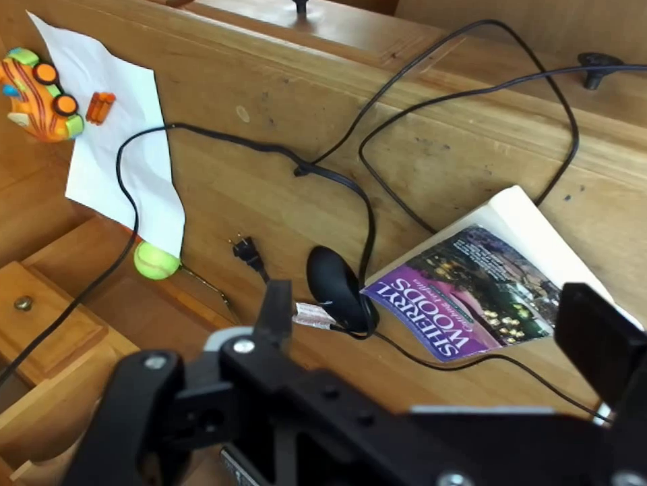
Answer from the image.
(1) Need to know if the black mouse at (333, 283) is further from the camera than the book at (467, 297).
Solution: yes
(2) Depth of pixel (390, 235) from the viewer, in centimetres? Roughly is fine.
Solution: approximately 44 cm
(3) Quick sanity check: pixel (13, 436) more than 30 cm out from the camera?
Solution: yes
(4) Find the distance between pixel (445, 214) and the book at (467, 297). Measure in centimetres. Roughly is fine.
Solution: approximately 7 cm
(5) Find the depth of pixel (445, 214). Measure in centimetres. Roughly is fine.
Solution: approximately 39 cm
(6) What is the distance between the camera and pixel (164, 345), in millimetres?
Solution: approximately 811 mm
